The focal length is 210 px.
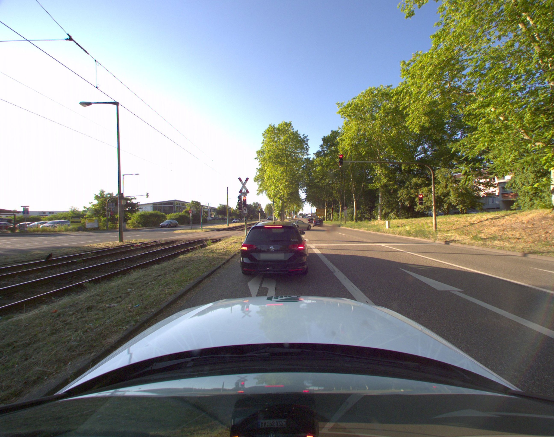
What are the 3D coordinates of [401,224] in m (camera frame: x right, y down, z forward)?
(12.96, 0.80, 22.25)

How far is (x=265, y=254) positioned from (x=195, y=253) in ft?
16.0

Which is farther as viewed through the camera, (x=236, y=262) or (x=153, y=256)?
(x=153, y=256)

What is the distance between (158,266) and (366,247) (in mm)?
9076

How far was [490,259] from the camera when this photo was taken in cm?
718

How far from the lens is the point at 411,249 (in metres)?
9.55

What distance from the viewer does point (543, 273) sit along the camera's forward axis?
538 centimetres

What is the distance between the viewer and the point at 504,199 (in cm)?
4034

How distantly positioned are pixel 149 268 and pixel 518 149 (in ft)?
77.4

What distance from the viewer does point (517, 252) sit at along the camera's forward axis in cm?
811

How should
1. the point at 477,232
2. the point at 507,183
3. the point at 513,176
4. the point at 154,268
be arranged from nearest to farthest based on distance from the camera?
the point at 154,268 < the point at 477,232 < the point at 513,176 < the point at 507,183

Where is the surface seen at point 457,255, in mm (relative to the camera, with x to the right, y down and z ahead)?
(6714, 1457, 7895)

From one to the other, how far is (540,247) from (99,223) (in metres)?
49.6

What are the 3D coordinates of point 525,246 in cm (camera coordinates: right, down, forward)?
(1029, 120, 871)

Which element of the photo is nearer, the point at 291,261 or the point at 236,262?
the point at 291,261

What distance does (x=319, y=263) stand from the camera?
695cm

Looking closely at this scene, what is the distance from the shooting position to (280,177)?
34.7 meters

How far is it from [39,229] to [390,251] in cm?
4485

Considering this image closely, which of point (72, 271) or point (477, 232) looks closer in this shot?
point (72, 271)

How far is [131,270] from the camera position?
6549 mm

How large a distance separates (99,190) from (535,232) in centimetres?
5488

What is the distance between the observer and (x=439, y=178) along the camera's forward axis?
28.3m

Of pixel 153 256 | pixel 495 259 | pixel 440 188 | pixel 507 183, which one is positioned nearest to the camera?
pixel 495 259
